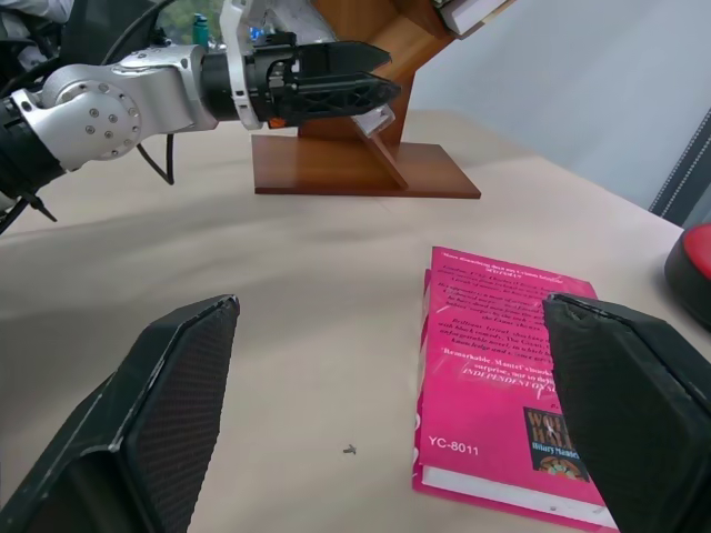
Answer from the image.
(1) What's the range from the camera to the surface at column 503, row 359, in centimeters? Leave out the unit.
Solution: 28.8
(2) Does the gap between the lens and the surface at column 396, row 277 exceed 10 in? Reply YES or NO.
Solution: YES
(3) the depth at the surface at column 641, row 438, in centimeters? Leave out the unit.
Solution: 6.7
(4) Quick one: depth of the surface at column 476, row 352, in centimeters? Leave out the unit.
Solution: 28.9
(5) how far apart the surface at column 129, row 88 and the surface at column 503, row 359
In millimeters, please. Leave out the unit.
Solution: 309
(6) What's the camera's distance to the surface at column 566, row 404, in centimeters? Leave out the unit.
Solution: 8.9
